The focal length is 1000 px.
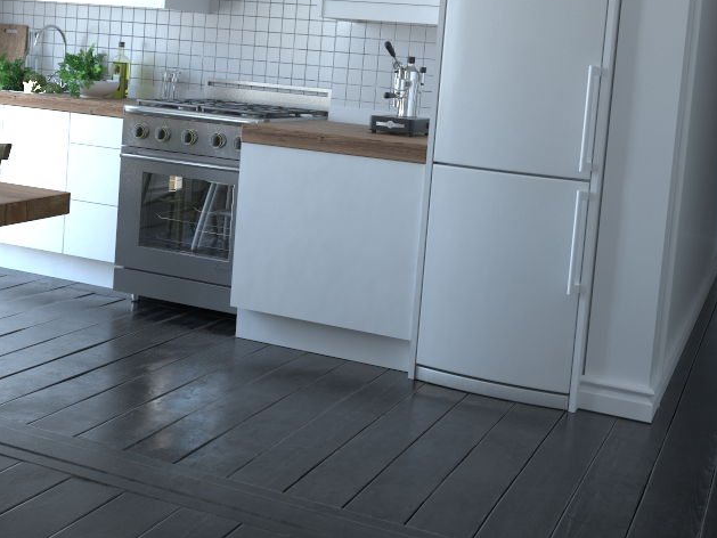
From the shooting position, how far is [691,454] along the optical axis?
3.28 metres

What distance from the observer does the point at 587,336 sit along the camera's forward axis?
3.63 m

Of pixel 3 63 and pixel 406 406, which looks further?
pixel 3 63

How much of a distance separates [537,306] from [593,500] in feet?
2.79

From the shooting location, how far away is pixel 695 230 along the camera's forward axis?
4660mm

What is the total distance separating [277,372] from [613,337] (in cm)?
122

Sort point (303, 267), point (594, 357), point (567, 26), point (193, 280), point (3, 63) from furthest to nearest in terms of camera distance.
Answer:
1. point (3, 63)
2. point (193, 280)
3. point (303, 267)
4. point (594, 357)
5. point (567, 26)

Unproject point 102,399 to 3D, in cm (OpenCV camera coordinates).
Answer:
(-83, 42, 336)

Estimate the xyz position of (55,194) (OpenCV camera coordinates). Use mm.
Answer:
(-859, -213, 2860)

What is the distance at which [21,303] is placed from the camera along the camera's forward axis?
4.43m

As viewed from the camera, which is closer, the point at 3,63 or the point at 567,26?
the point at 567,26

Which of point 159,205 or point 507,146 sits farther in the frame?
point 159,205

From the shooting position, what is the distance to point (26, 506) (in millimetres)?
2595

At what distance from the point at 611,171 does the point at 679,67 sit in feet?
1.39

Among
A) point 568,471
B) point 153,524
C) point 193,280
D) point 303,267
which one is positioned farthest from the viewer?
point 193,280

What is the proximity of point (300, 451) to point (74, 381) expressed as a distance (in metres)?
0.94

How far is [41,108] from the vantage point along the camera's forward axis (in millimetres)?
4844

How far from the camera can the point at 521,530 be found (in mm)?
2664

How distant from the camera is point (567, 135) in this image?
342 cm

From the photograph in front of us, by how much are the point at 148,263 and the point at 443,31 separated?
1.73 m

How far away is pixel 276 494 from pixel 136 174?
2062 mm

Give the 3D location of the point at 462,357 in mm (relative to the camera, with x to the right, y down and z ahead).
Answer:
(377, 315, 3694)

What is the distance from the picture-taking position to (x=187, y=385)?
140 inches
